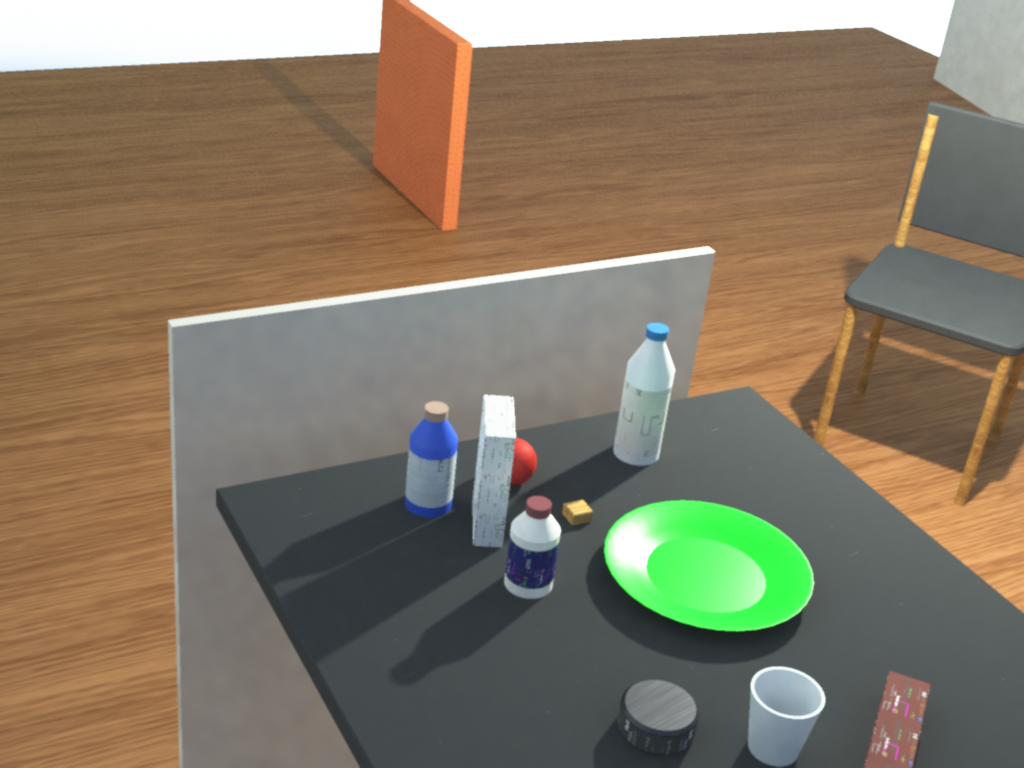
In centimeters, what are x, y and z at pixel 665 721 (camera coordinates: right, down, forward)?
(16.2, 35.7, 146.2)

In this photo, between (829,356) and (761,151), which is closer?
(829,356)

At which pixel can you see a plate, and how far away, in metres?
(708,565), 1.759 metres

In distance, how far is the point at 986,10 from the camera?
630.4 centimetres

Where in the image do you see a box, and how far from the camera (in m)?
(493, 470), 1.693 m

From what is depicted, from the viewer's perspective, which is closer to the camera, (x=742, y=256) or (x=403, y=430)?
(x=403, y=430)

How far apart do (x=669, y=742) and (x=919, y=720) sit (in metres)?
0.281

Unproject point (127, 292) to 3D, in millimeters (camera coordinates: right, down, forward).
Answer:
(-1107, -263, 3984)

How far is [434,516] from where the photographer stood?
1795 millimetres

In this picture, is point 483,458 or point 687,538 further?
point 687,538

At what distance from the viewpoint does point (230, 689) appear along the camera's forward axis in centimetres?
220.3

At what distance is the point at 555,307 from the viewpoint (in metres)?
2.128

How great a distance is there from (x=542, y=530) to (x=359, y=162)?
358.4 cm

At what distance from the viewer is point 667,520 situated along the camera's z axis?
181.9 cm

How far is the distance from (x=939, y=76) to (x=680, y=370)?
492.9 centimetres

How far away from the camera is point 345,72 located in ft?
19.348

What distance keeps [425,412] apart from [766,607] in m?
0.485

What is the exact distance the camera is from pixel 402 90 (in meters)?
4.680

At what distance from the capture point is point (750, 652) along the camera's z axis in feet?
5.337
